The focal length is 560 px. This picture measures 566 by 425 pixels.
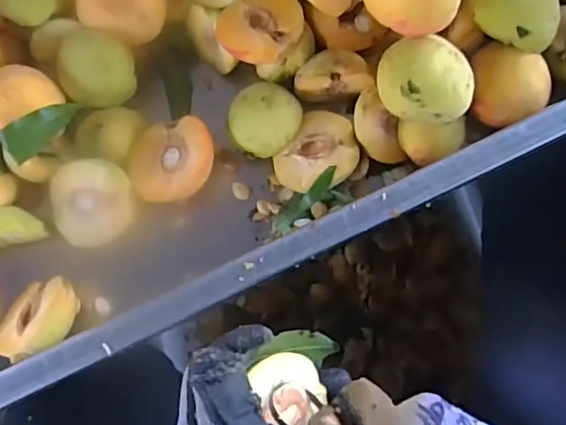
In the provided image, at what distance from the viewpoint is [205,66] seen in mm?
475

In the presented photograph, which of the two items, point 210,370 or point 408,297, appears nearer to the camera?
point 210,370

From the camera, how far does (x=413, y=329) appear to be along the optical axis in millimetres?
636

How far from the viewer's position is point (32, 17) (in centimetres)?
43.2

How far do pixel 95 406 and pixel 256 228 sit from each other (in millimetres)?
176

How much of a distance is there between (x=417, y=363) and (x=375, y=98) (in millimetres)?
337

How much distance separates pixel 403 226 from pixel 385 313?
102 mm

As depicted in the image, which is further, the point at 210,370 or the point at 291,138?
the point at 291,138

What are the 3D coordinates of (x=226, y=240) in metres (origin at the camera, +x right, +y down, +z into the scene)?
(-0.044, 0.020, 0.458)

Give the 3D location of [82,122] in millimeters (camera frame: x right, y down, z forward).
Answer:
(-160, -74, 453)

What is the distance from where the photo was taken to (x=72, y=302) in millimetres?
430

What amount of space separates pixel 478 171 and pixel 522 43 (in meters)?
0.099

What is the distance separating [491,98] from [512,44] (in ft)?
0.134

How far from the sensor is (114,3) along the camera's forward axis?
0.427 metres

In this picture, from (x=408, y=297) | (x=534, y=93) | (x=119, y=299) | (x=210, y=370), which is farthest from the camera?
(x=408, y=297)

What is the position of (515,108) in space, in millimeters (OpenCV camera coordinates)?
(171, -77, 398)

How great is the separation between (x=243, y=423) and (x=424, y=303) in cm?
38.7

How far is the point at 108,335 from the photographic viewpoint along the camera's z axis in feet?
1.299

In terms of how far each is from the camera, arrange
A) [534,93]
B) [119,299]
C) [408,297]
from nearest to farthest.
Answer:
1. [534,93]
2. [119,299]
3. [408,297]

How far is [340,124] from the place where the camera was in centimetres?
41.9

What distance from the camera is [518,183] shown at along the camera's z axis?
481mm

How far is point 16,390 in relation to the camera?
398mm
